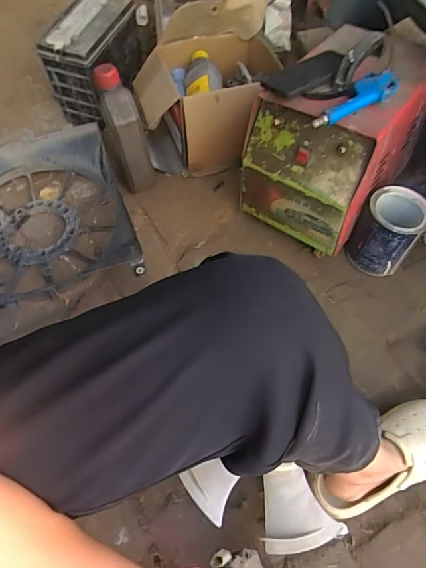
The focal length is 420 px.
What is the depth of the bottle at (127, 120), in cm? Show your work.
Opposite edges: (106, 62), (139, 192)
Physical size ≈ 26.7 cm
Size in the image = √((139 − 106)² + (192 − 62)²) = 134 px
Distance from the camera = focal length × physical size ÷ size in the image = 420 × 26.7 ÷ 134 = 83.7 cm
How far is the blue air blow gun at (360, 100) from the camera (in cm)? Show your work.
Opposite edges: (312, 124), (397, 80)
Physical size ≈ 14.5 cm
Size in the image = √((397 − 312)² + (124 − 80)²) = 96 px
Distance from the camera = focal length × physical size ÷ size in the image = 420 × 14.5 ÷ 96 = 63.4 cm
